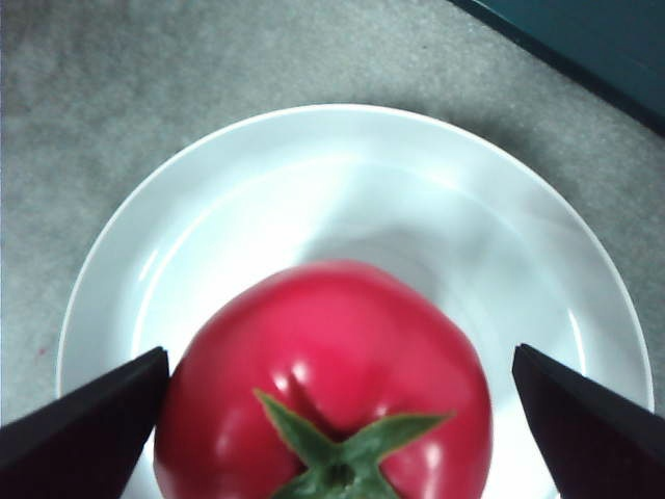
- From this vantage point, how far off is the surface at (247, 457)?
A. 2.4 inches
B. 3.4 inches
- B.
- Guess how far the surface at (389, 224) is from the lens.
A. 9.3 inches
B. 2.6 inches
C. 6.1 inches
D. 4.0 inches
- C.
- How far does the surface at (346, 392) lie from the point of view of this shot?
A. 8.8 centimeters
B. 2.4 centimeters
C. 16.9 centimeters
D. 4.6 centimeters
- A.
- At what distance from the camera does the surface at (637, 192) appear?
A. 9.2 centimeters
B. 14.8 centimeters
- B.
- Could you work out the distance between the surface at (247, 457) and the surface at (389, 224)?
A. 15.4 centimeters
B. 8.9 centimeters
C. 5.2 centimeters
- B.
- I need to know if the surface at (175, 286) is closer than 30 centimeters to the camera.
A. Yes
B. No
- A.
